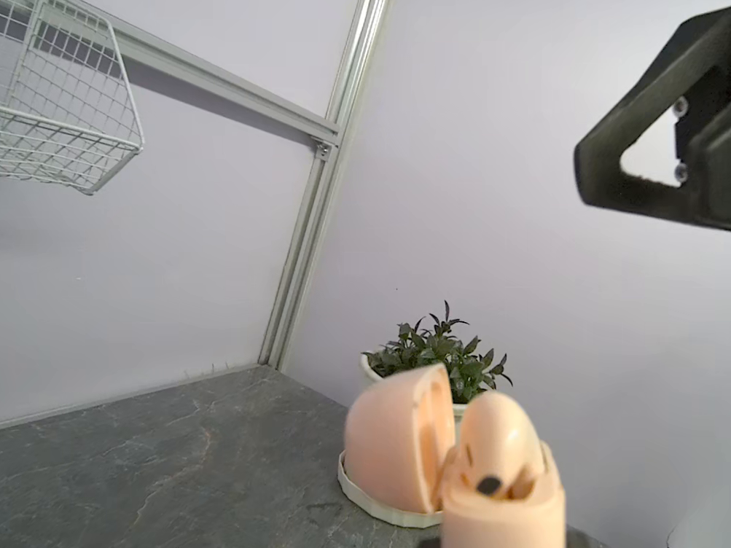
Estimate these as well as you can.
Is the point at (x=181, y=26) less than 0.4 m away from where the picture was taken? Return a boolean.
false
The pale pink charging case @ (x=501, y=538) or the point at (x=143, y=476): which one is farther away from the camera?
point at (x=143, y=476)
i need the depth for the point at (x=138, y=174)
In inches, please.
25.7
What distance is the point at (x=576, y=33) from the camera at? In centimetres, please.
69.9
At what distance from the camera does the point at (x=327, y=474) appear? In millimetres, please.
630
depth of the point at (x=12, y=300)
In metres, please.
0.594
